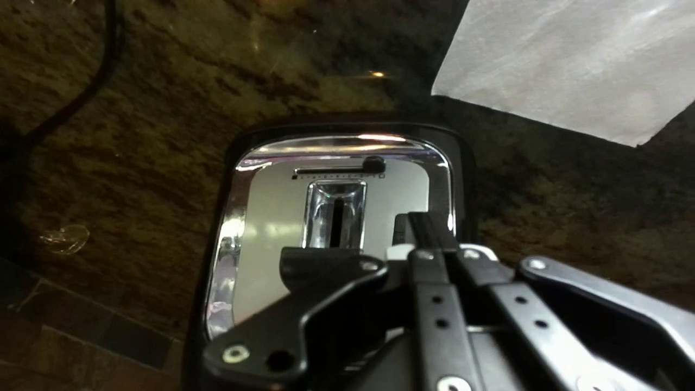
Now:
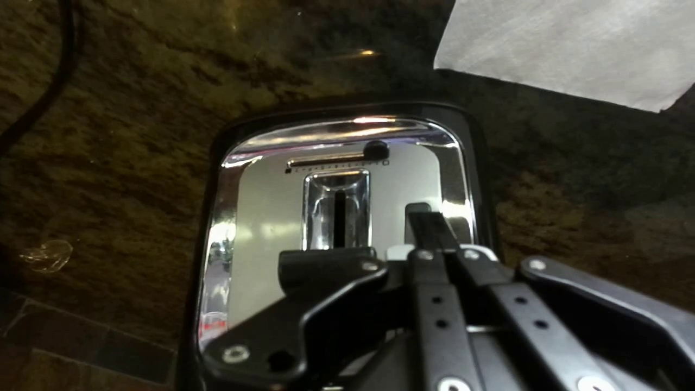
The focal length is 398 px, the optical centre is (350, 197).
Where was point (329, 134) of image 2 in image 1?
[333, 147]
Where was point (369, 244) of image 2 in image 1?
[361, 248]
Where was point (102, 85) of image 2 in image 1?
[134, 88]
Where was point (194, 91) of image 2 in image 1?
[215, 99]
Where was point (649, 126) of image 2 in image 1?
[628, 159]
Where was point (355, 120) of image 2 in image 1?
[357, 136]
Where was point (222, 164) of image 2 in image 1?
[236, 167]
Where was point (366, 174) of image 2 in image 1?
[363, 184]
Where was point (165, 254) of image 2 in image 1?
[174, 245]
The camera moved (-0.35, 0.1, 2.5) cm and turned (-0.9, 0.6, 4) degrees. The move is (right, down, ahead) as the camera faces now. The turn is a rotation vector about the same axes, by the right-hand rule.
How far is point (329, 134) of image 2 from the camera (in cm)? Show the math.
Match in image 1: (333, 147)
Lens distortion: small
Without the rotation = (333, 147) rotated by (0.9, -0.6, -4) degrees = (325, 142)
Shift in y = 142 - 134 = 8 px, too small to triangulate
Estimated depth ~ 21.7 cm
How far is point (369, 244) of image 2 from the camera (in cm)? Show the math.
Match in image 1: (361, 248)
Lens distortion: small
Without the rotation = (361, 248) rotated by (0.9, -0.6, -4) degrees = (360, 241)
Shift in x = 360 - 369 = -9 px, too small to triangulate
Estimated depth ~ 18.0 cm
